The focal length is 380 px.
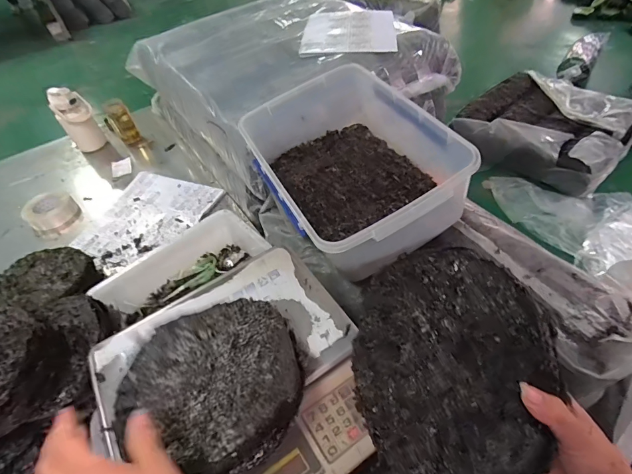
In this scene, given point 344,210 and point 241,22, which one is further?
point 241,22

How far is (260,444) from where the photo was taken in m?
0.389

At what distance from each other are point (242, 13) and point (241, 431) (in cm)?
140.0

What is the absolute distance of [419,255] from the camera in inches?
15.50

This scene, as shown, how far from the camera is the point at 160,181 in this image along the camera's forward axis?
122.3cm

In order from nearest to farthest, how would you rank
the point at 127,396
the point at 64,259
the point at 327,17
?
the point at 127,396
the point at 64,259
the point at 327,17

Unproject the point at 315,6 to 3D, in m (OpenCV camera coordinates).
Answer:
(0.003, -0.767, 1.255)

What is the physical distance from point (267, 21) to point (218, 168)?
1.702ft

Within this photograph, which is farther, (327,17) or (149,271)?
(327,17)

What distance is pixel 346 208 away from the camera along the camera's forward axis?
27.32 inches

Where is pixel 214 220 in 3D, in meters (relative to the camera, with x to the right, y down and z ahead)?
(-0.247, -0.040, 0.950)

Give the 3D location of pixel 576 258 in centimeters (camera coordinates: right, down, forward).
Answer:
(112.6, 9.3, 153.8)

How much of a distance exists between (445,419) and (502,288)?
0.128 m

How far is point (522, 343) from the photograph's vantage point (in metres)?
0.300

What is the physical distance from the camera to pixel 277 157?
2.823 feet

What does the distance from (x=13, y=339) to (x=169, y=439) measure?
408 millimetres

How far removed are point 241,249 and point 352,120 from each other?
421mm

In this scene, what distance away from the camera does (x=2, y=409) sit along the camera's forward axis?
592mm

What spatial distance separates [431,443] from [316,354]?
0.634 feet

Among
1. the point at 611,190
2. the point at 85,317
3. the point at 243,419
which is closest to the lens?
the point at 243,419

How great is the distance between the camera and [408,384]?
1.192 ft

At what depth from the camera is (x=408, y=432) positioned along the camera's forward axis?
0.347 m

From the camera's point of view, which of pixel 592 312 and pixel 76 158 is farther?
pixel 76 158
